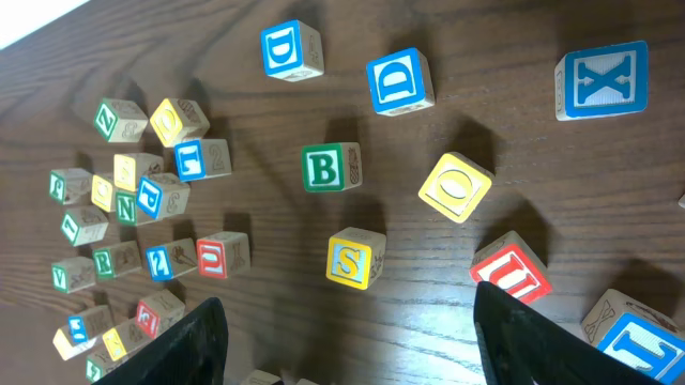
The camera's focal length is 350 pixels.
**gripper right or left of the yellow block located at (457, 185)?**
Left

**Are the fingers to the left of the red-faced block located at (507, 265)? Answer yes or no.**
Yes

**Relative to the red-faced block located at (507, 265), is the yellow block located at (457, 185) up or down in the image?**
Up

